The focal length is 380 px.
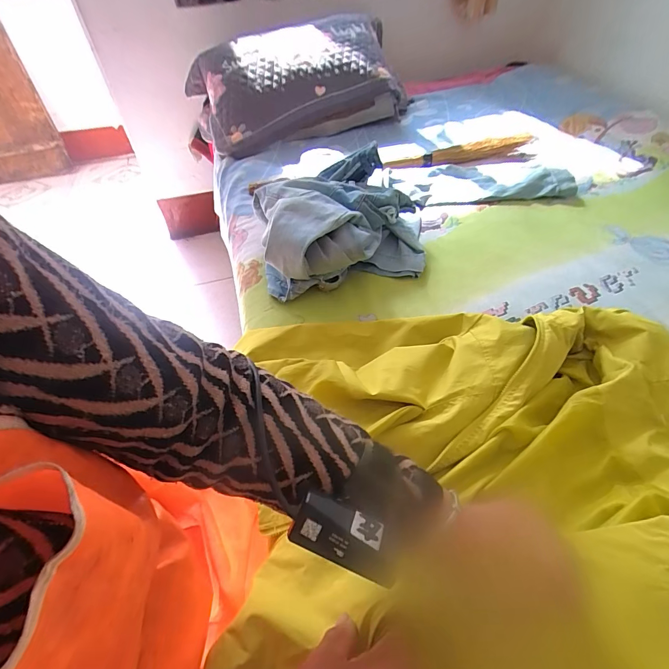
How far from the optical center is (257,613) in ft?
1.184

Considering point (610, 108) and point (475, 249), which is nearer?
point (475, 249)

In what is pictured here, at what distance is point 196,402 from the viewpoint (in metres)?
0.242

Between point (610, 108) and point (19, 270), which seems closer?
point (19, 270)

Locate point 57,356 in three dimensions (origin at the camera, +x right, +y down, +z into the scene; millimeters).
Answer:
(-133, 11, 181)

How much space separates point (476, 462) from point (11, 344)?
46.2 cm

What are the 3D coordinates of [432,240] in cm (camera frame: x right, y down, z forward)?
(21.7, -20.9, 83.3)

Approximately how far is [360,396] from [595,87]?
1.403 meters

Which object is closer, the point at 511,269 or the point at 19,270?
the point at 19,270

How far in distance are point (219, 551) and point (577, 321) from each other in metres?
0.579

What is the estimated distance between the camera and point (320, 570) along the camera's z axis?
383 mm

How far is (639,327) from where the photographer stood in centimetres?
53.0

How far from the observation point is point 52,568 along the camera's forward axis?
13.4 cm

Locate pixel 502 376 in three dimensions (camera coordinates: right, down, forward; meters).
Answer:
(0.234, 0.058, 0.522)

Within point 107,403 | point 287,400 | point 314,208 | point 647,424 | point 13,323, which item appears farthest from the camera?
point 314,208

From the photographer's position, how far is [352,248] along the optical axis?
2.120 feet

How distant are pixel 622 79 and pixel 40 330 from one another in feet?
5.453

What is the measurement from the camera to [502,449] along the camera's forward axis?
470 millimetres

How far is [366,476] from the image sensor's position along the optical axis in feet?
0.902

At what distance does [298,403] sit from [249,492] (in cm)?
7.1

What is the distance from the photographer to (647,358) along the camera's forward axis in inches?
20.10

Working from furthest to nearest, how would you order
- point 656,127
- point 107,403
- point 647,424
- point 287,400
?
point 656,127 → point 647,424 → point 287,400 → point 107,403

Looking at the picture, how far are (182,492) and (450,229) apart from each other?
743mm
